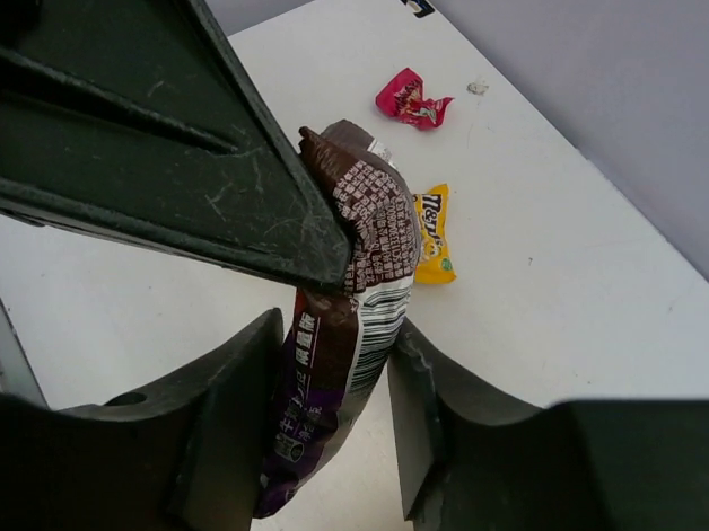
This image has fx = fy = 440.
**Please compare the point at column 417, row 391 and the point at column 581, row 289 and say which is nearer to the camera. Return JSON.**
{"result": "point at column 417, row 391"}

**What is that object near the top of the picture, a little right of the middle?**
It is a small, shiny red wrapper with twisted ends, like a wrapped candy.

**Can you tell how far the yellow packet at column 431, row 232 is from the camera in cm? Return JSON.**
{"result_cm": 51.4}

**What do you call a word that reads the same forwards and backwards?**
A palindrome

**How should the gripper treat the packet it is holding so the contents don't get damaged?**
Hold it with a gentle, steady grip, since squeezing too hard could crush the contents or burst the wrapper.

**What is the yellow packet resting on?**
A white surface

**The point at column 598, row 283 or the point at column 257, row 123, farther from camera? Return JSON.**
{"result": "point at column 598, row 283"}

